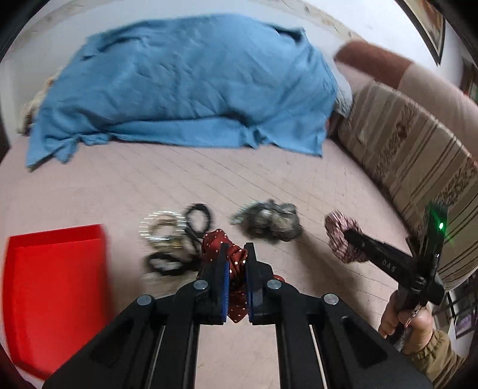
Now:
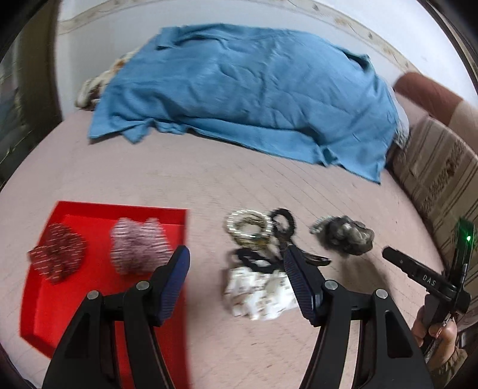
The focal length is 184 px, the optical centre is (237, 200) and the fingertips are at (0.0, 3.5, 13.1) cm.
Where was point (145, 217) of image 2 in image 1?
[67, 238]
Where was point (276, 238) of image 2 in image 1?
[188, 237]
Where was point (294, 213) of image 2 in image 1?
[212, 206]
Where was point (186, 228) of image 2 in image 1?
[102, 242]
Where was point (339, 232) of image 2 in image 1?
[257, 220]
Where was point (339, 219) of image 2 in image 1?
[258, 206]
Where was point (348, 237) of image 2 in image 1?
[269, 224]
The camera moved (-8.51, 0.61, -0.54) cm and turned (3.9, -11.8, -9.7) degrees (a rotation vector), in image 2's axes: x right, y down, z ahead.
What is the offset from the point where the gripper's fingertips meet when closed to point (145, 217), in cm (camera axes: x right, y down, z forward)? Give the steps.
Same point in image 1: (67, 238)
Lens distortion: too large to triangulate
Depth: about 23.9 cm
Right of the camera: about -13.2 cm
Down from the camera: about 2.4 cm
Offset = (right, down, depth) - fingertips = (-13.2, 2.4, 23.9) - (0.0, 3.5, 13.1) = (-13.2, -1.1, 10.8) cm
If I closed now, would that point be between the fingertips? no
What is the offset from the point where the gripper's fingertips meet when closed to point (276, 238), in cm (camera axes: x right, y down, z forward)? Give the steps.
Same point in image 1: (188, 237)
Lens distortion: small
Corrected for the turn = (188, 237) rotated by (-3.9, 11.8, 9.7) degrees = (220, 243)
Parallax in x = 220 - 276 = -56 px
Pixels from centre = 220 - 237 = -17 px
Depth = (focal length * move right - pixels from centre * move ahead) / parallax = (184 * (-8.51) - (-17) * (-0.54)) / (-56) = (-1565.84 - 9.18) / (-56) = -1575.02 / (-56) = 28.1 cm
Right of the camera: about 6.1 cm
Down from the camera: about 6.0 cm
Offset = (right, down, depth) - fingertips = (6.1, 6.0, 28.1) - (0.0, 3.5, 13.1) = (6.1, 2.5, 15.0) cm
If I closed now, would that point be between the fingertips? no
